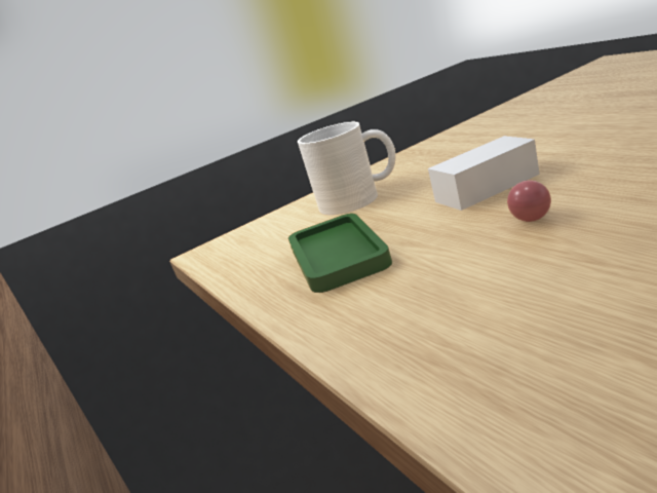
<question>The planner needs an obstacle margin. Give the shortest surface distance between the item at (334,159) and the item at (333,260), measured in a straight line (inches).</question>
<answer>2.0</answer>
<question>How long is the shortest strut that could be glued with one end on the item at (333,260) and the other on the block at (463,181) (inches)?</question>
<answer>3.7</answer>
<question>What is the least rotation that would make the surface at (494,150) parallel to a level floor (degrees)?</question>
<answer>1</answer>
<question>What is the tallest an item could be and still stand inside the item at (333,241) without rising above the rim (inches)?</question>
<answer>0.3</answer>
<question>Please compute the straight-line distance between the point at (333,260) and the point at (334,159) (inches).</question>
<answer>6.7</answer>
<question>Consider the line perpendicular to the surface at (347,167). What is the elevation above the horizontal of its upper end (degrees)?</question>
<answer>0</answer>
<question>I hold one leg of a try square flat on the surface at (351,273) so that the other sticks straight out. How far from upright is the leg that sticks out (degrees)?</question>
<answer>90</answer>
